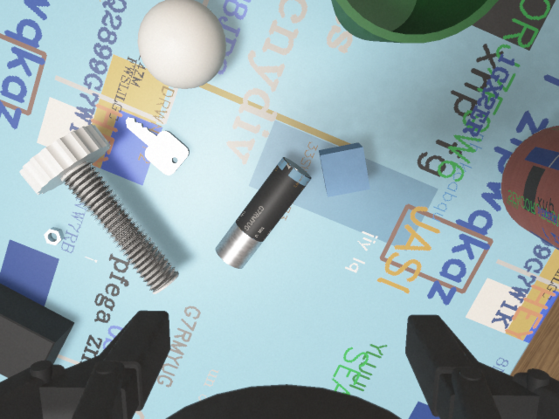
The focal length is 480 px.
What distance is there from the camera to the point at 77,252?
31.2 cm

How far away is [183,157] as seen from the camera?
0.952ft

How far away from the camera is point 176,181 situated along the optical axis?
298 millimetres

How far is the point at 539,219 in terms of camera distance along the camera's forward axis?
242 millimetres

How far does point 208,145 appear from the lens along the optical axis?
29.2cm

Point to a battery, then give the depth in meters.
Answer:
(262,213), 0.278 meters

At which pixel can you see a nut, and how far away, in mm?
(50, 237), 308 mm

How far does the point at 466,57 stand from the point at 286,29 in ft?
0.34

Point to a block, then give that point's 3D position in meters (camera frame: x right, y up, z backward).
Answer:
(344, 169), at (0.036, 0.022, -0.267)

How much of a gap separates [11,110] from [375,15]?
8.70 inches

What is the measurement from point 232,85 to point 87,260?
14.6cm

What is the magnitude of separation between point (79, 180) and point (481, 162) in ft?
0.76

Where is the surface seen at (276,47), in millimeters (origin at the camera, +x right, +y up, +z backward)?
(-2, 93, -276)

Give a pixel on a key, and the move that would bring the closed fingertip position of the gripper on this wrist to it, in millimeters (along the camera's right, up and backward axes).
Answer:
[160, 147], offset (-74, 74, -146)

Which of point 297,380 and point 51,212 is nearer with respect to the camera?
point 51,212

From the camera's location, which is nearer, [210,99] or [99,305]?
[210,99]

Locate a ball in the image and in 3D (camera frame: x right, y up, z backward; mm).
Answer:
[182,44], at (-47, 80, -235)

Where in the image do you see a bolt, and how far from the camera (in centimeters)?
(93, 193), 27.1 centimeters

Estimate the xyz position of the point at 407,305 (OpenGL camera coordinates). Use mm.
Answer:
(82, -62, -310)

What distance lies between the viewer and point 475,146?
28.4cm

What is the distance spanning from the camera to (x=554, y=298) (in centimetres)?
30.5

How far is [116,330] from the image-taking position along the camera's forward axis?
12.76 inches

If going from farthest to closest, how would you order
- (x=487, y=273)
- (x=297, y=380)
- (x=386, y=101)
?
1. (x=297, y=380)
2. (x=487, y=273)
3. (x=386, y=101)
